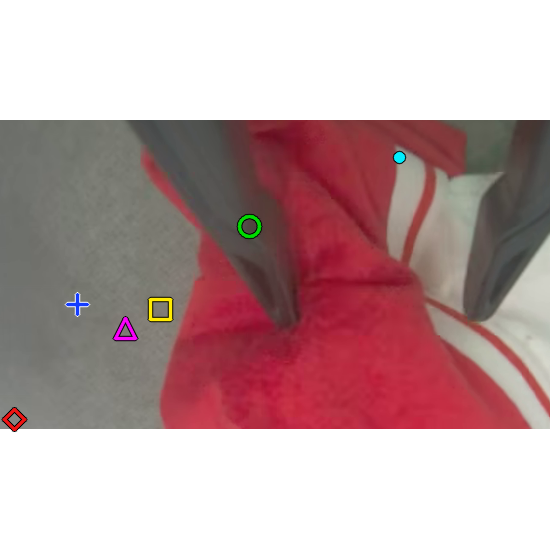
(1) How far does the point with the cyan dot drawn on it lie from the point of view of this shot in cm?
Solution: 11 centimetres
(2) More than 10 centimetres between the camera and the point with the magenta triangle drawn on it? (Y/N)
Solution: Y
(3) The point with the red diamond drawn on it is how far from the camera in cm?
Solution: 37 centimetres
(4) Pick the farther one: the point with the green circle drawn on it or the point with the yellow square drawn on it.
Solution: the point with the yellow square drawn on it
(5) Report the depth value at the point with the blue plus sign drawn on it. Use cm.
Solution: 26 centimetres
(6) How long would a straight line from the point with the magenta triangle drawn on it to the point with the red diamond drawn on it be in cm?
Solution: 20 centimetres
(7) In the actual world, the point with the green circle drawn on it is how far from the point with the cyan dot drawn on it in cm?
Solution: 5 centimetres
